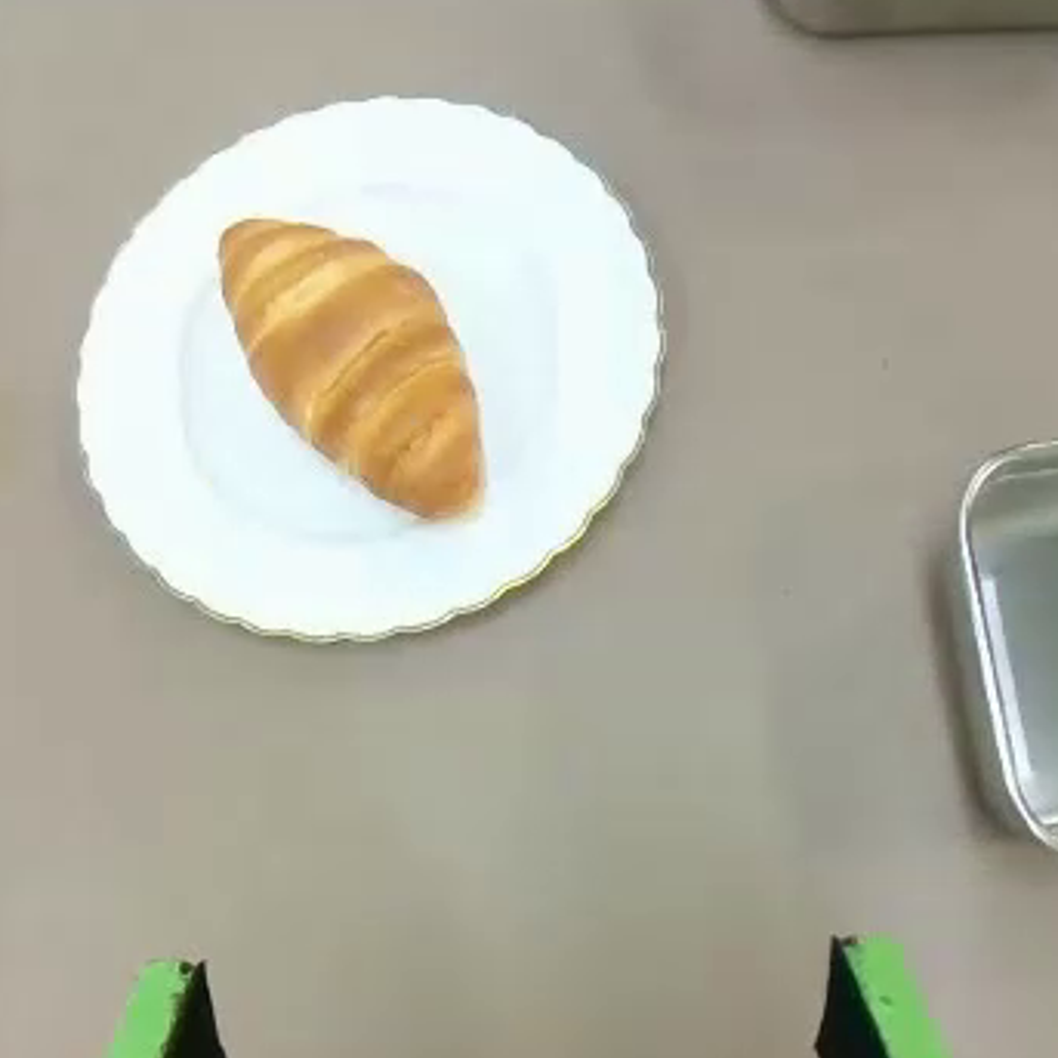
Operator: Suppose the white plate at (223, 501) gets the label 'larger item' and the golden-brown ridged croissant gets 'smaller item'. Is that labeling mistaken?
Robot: no
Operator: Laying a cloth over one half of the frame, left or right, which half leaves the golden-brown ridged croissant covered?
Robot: left
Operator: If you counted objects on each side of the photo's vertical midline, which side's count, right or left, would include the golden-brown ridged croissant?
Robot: left
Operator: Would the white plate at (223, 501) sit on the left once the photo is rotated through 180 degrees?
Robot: no
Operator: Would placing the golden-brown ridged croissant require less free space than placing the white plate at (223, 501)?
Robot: yes
